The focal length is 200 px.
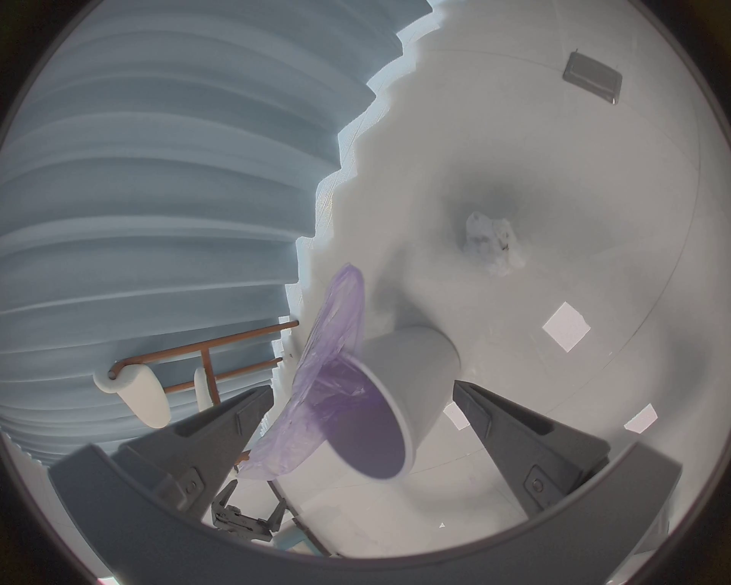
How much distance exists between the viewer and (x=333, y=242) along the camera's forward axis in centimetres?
57.2

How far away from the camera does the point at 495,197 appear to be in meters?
0.289

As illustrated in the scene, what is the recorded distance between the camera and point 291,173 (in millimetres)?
495

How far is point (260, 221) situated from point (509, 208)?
0.577m

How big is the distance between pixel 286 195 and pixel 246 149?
18.2 centimetres

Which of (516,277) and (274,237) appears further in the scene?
(274,237)

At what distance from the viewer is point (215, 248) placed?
49.7 cm

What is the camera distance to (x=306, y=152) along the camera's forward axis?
0.451m

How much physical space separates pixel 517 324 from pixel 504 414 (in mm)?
301

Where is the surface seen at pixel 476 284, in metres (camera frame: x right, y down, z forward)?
(0.205, -0.016, 0.334)

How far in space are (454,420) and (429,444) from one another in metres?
0.099

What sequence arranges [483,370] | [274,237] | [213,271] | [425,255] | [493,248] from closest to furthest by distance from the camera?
[493,248] < [483,370] < [425,255] < [213,271] < [274,237]

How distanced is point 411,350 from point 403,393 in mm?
90

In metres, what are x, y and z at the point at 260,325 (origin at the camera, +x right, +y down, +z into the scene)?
(-0.425, 0.132, 0.745)

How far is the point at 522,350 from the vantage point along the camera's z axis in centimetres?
27.0

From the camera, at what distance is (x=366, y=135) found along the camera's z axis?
1.517ft

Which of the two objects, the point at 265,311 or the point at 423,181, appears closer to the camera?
the point at 423,181

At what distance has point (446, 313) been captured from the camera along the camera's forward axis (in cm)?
38.1

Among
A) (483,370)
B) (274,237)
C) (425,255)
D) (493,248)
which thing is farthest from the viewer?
(274,237)

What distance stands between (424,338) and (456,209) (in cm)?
25.0

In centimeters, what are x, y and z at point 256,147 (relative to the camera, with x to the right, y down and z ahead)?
(-26.4, -35.2, 37.6)

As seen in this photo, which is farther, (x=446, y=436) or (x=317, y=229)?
(x=317, y=229)

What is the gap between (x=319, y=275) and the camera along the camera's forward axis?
25.46 inches
